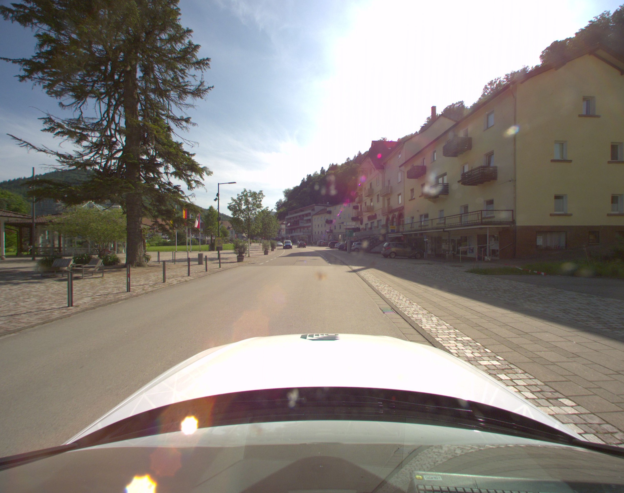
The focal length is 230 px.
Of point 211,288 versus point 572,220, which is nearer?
point 211,288

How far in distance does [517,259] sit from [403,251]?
8.68m

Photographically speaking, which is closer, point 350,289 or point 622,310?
point 622,310

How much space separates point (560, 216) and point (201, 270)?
2418cm

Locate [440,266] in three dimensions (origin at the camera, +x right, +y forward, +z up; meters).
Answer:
(7.35, 13.83, -1.24)

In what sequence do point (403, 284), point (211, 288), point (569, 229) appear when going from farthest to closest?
point (569, 229) → point (403, 284) → point (211, 288)

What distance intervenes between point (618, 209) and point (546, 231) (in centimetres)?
621

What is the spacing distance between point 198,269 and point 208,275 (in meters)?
2.73

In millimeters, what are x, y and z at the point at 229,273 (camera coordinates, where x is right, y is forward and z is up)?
(-4587, 12370, -1476)

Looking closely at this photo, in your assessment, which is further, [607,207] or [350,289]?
[607,207]

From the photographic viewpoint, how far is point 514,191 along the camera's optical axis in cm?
1635

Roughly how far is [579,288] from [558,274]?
14.9 feet

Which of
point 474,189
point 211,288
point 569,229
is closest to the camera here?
point 211,288

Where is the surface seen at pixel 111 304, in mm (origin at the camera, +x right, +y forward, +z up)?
(-5558, 6337, -1591)

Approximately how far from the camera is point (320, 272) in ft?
40.2

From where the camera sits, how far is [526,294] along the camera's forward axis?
21.0 feet

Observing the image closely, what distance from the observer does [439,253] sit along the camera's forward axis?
84.4ft

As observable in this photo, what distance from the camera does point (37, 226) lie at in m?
24.9

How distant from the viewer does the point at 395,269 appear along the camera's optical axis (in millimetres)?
12958

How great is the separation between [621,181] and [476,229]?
9.68 metres

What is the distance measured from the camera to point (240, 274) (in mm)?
11651

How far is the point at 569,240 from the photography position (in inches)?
647

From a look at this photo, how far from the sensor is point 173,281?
31.8 feet
